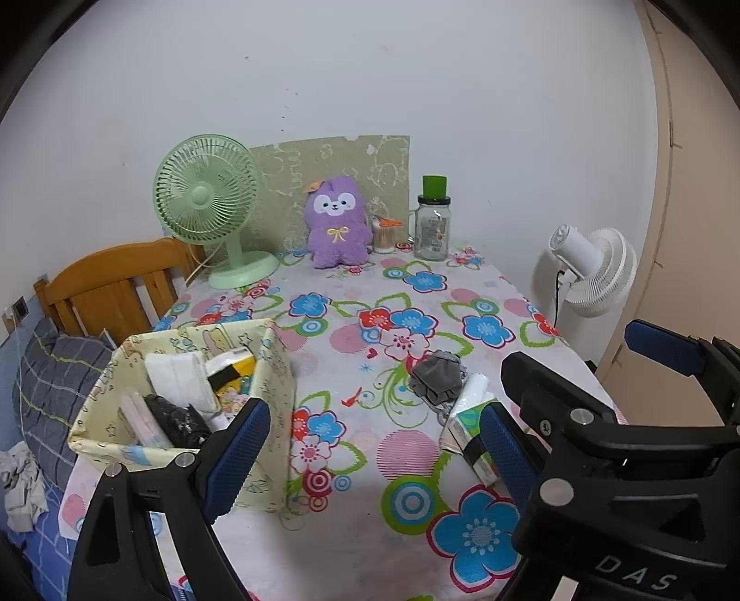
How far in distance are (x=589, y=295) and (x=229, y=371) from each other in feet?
2.71

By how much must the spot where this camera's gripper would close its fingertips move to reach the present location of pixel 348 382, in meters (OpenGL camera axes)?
(-0.027, -0.033, -0.194)

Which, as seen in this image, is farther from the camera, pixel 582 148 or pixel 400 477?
pixel 582 148

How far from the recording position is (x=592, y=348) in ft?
3.62

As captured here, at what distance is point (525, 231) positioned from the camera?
74.1 cm

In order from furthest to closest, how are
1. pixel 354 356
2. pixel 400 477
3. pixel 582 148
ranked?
pixel 582 148, pixel 354 356, pixel 400 477

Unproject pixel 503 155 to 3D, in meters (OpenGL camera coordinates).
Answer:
(0.354, 0.453, -0.612)

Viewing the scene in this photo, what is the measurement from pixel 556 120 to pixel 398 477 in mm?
947

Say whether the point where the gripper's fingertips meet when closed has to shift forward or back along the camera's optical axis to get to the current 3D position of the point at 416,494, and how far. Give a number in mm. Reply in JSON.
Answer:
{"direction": "forward", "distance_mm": 78}

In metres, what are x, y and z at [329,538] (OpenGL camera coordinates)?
(-0.034, -0.171, -0.176)

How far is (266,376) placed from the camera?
20.7 centimetres

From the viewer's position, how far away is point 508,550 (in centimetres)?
15.3

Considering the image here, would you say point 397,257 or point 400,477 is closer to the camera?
point 400,477

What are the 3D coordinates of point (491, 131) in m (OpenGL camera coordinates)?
(0.312, 0.501, -0.574)

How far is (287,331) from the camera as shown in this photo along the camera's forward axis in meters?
0.41

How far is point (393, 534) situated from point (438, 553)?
0.131 ft

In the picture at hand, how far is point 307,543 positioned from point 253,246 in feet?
2.26

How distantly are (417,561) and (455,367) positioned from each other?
196 millimetres

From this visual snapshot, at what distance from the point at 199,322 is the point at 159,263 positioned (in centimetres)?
37.8

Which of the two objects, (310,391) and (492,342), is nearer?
(310,391)

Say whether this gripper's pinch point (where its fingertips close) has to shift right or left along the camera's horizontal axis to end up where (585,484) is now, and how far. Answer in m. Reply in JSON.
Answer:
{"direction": "right", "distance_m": 0.042}

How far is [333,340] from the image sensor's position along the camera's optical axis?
0.39 meters

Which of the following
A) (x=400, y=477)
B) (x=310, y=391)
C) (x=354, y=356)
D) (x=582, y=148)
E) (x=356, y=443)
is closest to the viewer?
(x=400, y=477)

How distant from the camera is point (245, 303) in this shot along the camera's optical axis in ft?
1.60

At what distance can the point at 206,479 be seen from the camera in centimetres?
6.4

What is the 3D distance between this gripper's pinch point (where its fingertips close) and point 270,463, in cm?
10.9

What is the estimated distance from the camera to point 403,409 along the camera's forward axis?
0.29 meters
